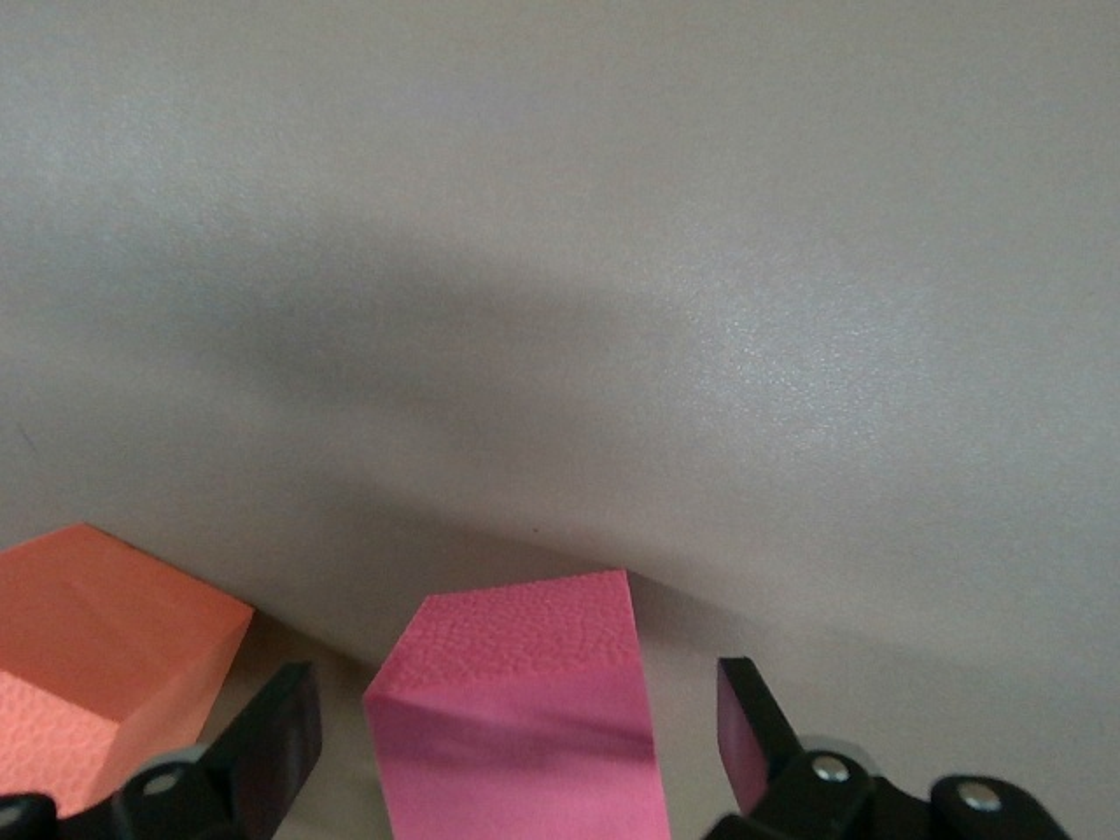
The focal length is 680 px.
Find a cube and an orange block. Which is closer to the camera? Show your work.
Cube: pixel (511, 727), depth ≈ 13.7 cm
Orange block: pixel (118, 646), depth ≈ 16.4 cm
Compare the depths: 13.7 < 16.4
Answer: cube
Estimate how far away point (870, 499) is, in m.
0.186
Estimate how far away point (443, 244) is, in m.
0.182
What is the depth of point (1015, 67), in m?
0.171
